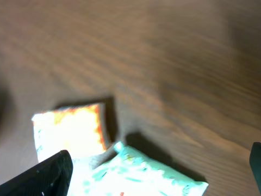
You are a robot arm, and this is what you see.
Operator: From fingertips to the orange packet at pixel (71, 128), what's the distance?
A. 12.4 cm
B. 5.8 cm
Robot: A. 12.4 cm
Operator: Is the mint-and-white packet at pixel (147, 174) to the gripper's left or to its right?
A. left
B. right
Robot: A. left
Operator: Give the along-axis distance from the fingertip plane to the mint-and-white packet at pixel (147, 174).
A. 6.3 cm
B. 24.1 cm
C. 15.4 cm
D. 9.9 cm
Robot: A. 6.3 cm
